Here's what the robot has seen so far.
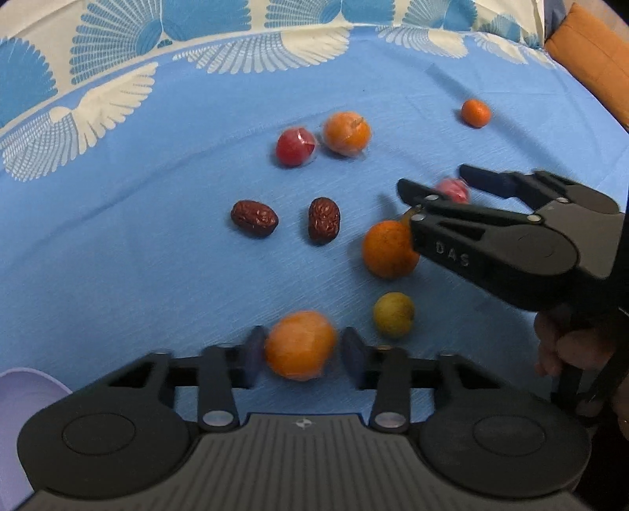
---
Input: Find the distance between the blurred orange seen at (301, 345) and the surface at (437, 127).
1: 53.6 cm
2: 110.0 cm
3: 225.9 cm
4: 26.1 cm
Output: 4
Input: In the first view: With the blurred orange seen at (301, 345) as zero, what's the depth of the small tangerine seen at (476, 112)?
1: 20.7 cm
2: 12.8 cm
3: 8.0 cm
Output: 2
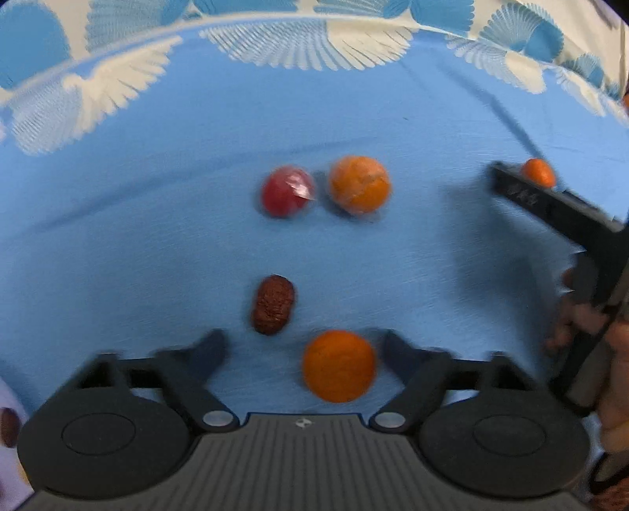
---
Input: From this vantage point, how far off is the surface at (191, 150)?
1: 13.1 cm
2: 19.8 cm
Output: 2
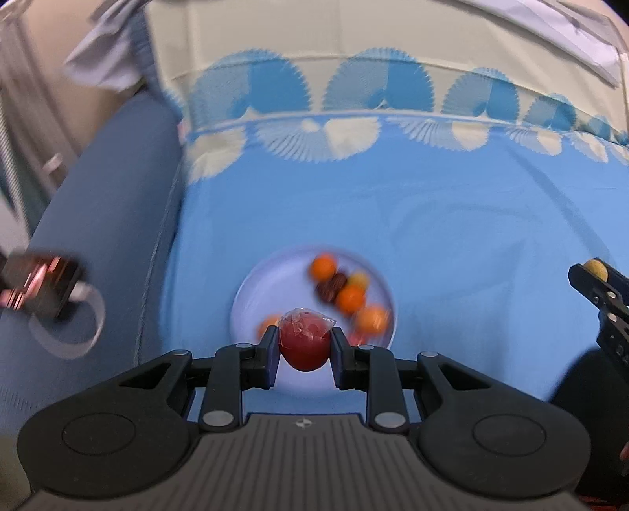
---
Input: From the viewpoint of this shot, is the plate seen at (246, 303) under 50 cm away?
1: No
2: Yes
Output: 2
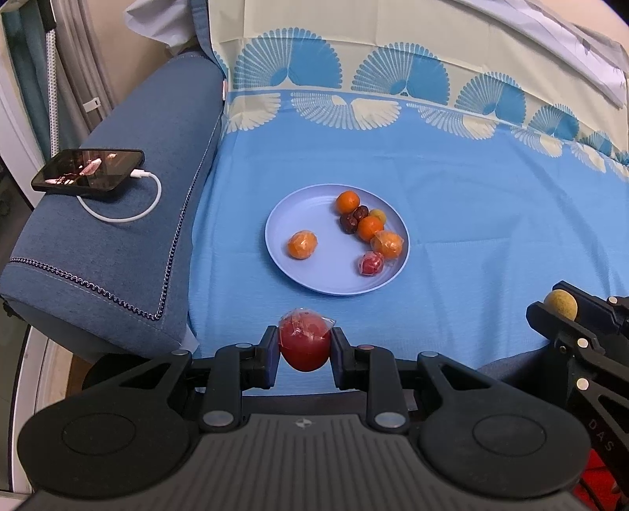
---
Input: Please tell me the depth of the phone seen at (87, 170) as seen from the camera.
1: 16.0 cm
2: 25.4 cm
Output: 2
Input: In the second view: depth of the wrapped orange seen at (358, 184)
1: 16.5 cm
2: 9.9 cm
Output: 1
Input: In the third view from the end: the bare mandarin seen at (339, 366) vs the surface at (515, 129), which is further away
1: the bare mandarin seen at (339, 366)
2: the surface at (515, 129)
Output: 2
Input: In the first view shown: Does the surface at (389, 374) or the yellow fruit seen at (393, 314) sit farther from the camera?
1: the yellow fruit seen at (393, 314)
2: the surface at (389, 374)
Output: 1
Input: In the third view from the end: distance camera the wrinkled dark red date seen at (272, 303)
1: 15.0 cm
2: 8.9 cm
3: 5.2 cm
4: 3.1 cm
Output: 1
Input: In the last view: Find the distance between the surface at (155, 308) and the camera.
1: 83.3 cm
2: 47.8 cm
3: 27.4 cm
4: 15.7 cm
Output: 3
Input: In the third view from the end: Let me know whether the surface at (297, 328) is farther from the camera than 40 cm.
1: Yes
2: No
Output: 2
